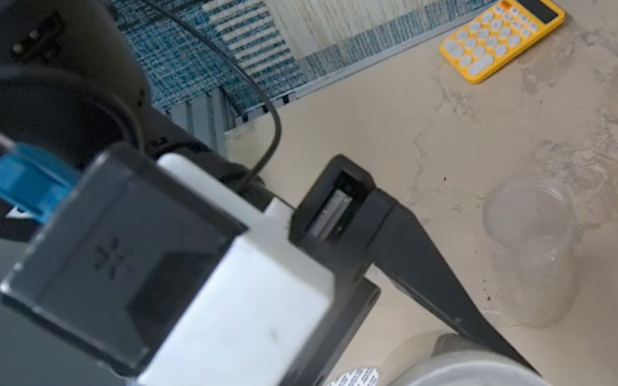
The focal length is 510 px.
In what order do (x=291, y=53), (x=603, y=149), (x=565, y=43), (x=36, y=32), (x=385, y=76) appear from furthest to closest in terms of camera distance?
(x=291, y=53), (x=385, y=76), (x=565, y=43), (x=603, y=149), (x=36, y=32)

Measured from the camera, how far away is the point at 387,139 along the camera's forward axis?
605mm

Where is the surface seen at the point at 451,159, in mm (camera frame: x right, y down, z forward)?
(155, -35, 546)

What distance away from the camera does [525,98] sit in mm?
547

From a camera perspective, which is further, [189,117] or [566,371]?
[189,117]

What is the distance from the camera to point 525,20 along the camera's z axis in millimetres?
596

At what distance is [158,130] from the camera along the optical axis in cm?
21.5

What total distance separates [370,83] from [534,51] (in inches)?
8.17

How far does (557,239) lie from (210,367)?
283 mm

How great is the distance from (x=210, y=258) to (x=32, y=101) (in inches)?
3.47

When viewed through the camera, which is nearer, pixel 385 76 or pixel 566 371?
pixel 566 371

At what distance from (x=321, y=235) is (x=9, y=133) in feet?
0.275

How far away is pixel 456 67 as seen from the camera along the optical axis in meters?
0.615

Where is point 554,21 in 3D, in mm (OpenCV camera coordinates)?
(289, -193, 573)

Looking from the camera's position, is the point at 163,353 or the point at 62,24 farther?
the point at 62,24

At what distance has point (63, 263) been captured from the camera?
0.096m

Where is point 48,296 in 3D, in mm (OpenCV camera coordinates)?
(-39, 16, 95)

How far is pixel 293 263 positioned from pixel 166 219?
0.022m

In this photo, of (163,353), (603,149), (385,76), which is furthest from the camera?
(385,76)

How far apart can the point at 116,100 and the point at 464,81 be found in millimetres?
497

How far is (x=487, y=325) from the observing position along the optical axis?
0.172 m

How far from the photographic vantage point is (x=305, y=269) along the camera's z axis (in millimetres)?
103

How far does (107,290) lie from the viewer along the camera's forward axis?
0.314 feet
